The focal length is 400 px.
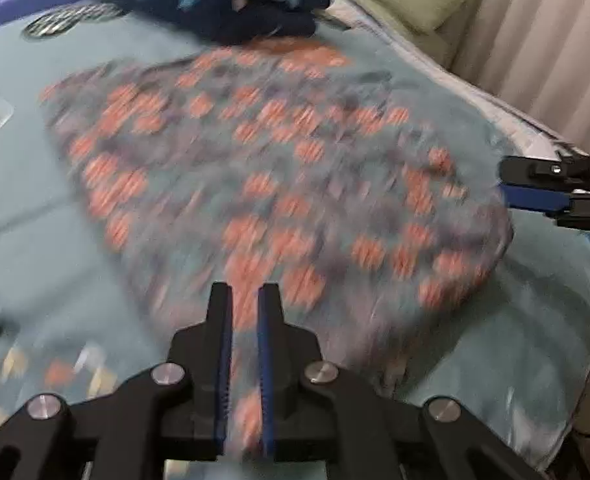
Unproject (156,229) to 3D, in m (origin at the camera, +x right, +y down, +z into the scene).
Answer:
(-0.077, -0.005, 0.212)

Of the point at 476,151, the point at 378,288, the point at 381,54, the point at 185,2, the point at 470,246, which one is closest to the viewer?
the point at 378,288

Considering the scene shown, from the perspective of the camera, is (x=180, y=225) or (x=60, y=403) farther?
(x=180, y=225)

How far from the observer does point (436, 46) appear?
3.369ft

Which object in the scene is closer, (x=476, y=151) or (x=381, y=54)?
(x=476, y=151)

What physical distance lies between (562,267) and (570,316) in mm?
53

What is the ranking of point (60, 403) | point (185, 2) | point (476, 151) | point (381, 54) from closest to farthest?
point (60, 403)
point (185, 2)
point (476, 151)
point (381, 54)

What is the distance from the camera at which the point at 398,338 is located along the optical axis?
19.2 cm

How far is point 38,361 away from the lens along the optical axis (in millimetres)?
158

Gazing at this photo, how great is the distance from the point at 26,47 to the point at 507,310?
529 mm

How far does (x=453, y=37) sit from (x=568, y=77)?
41.1cm

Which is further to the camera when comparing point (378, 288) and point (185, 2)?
point (185, 2)

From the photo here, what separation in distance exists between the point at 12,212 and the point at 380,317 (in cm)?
22.1

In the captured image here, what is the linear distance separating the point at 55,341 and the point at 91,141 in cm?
14.8

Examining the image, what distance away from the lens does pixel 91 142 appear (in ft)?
0.812

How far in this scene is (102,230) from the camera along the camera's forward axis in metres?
0.209

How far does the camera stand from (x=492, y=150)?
0.454m

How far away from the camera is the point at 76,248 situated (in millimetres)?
198

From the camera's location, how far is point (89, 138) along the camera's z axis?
25.0 cm

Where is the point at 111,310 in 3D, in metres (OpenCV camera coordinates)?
(-0.091, 0.037, 0.184)

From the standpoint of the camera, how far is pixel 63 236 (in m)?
0.201

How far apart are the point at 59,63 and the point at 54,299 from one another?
276mm

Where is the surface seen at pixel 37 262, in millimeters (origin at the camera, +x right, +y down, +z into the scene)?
(-140, 16, 186)
